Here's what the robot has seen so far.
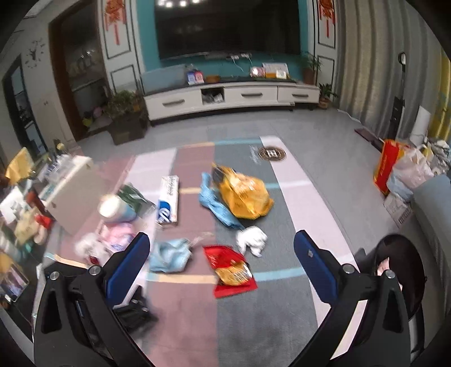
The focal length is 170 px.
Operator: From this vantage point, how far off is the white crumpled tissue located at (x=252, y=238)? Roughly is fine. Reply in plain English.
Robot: Roughly 28 cm from the viewpoint.
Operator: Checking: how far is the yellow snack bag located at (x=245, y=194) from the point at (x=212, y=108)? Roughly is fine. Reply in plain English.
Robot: ~167 cm
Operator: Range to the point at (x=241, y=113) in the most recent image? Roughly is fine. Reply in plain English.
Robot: 188 cm from the camera.
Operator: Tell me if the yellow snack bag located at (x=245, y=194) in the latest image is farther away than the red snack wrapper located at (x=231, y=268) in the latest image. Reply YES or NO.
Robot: YES
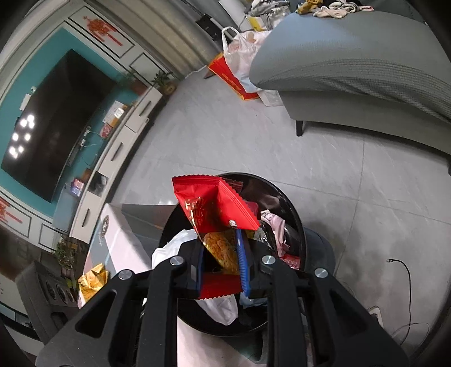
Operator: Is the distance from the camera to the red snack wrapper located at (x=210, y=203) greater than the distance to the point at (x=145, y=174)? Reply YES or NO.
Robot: NO
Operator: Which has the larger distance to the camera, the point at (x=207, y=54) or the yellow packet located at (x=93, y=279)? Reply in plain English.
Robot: the point at (x=207, y=54)
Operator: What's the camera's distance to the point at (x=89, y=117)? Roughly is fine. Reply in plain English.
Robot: It's about 152 cm away.
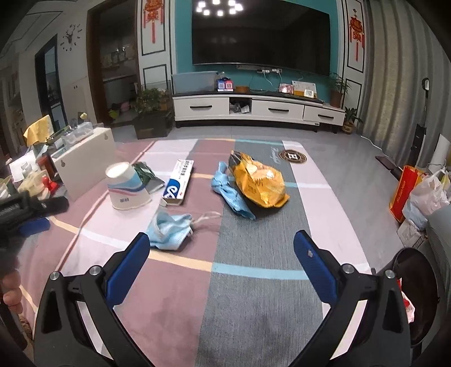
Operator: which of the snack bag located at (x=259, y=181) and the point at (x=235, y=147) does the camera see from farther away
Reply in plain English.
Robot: The point at (x=235, y=147) lies farther out.
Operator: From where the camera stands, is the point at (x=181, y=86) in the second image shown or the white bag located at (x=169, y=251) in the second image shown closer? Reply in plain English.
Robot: The white bag located at (x=169, y=251) in the second image shown, I think.
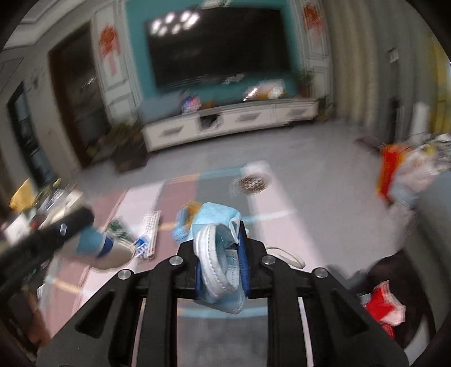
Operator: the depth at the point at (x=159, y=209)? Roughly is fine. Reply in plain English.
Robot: Roughly 48 cm.
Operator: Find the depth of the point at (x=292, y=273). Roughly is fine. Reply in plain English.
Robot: 7 cm, roughly.
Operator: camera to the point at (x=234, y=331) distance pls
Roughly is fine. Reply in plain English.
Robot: Estimated at 20 cm.
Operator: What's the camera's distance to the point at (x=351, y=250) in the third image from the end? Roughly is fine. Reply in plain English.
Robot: About 41 cm.
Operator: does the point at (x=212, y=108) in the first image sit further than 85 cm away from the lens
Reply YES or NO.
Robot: YES
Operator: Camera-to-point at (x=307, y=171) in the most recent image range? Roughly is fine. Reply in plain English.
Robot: Around 124 cm.
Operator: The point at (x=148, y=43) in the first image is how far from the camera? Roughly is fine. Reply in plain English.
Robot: The depth is 136 cm.
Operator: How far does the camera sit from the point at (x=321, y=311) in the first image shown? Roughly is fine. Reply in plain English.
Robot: 19 cm.
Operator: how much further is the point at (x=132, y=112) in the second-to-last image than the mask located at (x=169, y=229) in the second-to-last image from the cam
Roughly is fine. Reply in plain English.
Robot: Close to 253 cm.
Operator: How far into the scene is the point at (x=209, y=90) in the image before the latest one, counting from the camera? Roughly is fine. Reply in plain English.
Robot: 172 cm or so.
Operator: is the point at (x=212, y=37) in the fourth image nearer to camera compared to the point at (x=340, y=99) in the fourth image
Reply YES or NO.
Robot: YES
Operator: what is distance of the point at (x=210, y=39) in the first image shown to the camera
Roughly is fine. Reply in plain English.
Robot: Around 143 cm.
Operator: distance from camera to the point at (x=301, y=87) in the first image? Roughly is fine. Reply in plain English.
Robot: It's 170 cm away.
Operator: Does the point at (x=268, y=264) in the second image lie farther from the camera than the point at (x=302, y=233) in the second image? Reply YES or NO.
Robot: NO
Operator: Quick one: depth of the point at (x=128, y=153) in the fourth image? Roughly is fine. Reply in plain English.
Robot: Somewhere near 162 cm.
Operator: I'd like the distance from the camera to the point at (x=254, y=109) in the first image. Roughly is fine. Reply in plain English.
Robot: Approximately 192 cm.
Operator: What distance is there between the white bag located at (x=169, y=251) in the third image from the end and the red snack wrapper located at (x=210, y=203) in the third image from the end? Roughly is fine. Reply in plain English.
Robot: The distance is about 6 cm.
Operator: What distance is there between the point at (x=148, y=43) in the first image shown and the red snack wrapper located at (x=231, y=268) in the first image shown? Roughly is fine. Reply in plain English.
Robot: Approximately 222 cm.
